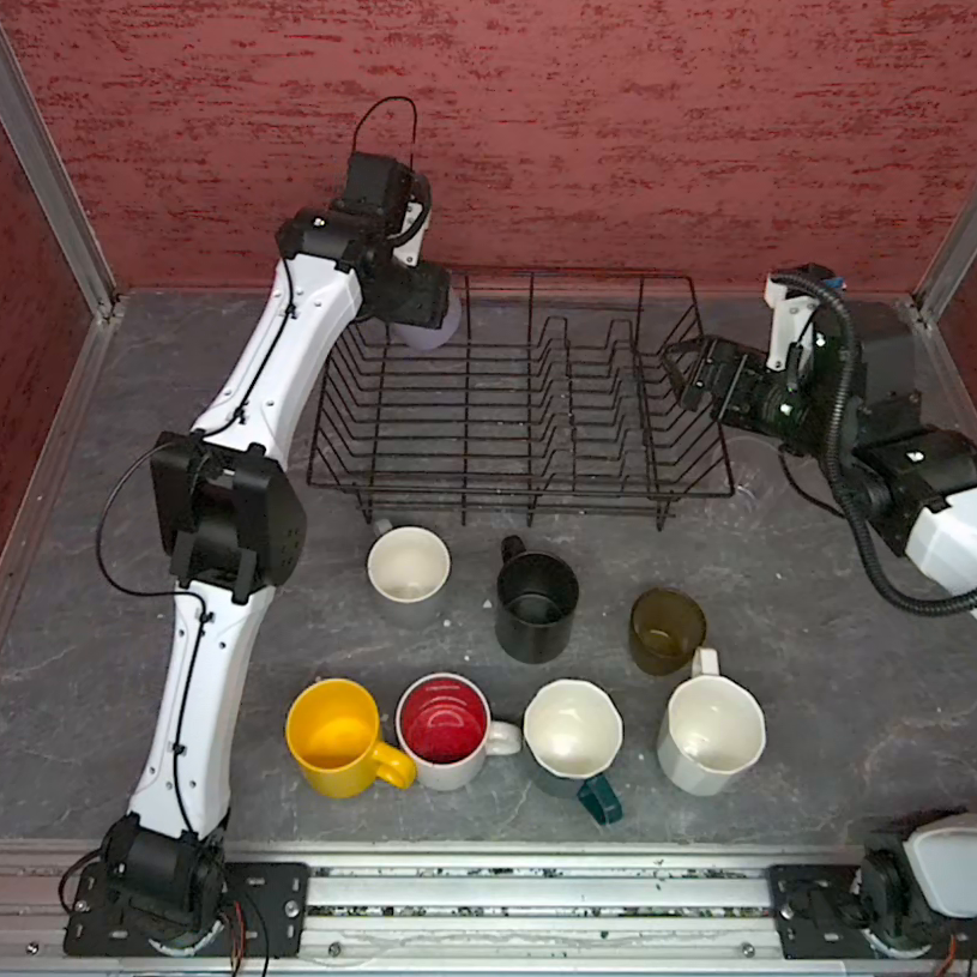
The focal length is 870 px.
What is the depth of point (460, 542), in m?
0.992
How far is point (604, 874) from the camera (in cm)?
78.7
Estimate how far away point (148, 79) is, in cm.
101.4
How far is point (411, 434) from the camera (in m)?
1.080
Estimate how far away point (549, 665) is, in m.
0.898
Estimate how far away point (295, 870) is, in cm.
77.2
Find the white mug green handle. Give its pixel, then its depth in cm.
(574, 728), 82.5 cm
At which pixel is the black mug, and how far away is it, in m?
(536, 593), 0.913 m
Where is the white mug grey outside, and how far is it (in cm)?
(404, 562), 90.9 cm
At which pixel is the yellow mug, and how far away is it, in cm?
(333, 727), 84.0 cm
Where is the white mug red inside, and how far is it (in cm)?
(446, 724), 85.6 cm
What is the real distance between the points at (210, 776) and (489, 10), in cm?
78.4
